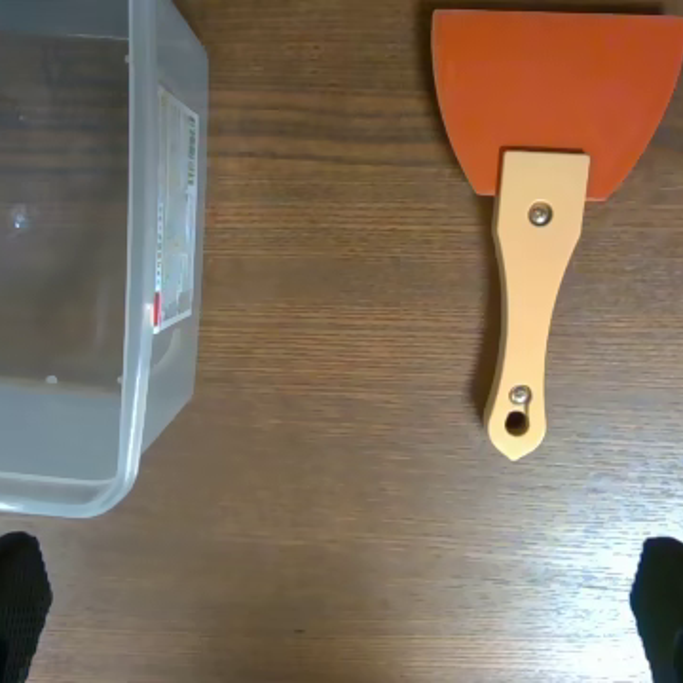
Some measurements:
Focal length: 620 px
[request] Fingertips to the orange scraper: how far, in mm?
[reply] 221 millimeters
